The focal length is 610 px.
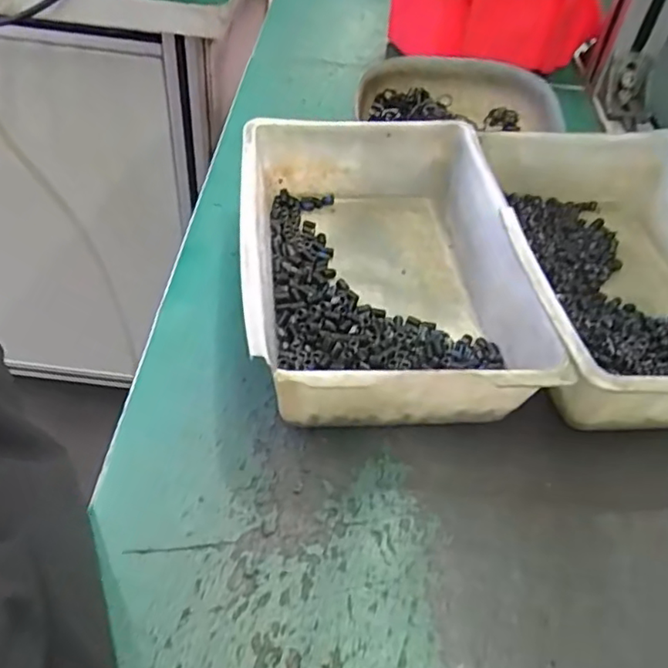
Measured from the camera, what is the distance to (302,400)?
25.9 cm

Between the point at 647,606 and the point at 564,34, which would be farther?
the point at 564,34

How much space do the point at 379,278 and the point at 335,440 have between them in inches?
4.45

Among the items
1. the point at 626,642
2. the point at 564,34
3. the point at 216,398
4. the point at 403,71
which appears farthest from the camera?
the point at 564,34

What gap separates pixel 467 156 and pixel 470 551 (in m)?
0.23

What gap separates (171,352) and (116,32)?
1.449 feet

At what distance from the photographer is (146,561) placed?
24.6cm

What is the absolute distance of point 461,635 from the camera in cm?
23.4

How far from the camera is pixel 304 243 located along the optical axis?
370 mm

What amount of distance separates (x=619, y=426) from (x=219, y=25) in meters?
0.50

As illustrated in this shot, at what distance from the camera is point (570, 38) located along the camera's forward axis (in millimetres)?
551

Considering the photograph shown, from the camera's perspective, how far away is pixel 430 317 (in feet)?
1.11

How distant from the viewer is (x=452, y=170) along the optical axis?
0.39 m

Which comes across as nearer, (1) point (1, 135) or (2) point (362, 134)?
(2) point (362, 134)

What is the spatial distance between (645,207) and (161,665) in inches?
14.74

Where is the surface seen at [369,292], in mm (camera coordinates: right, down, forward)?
(20, -23, 348)

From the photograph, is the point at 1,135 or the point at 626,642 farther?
the point at 1,135

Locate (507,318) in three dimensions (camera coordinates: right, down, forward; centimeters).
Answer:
(8.8, -0.8, 31.1)

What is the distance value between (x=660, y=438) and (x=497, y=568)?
0.367ft

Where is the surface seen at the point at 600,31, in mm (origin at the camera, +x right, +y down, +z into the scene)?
(234, -266, 540)

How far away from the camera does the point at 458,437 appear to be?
11.58 inches

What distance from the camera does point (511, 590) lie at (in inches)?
9.72

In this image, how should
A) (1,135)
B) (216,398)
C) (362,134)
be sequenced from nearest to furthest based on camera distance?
(216,398) < (362,134) < (1,135)
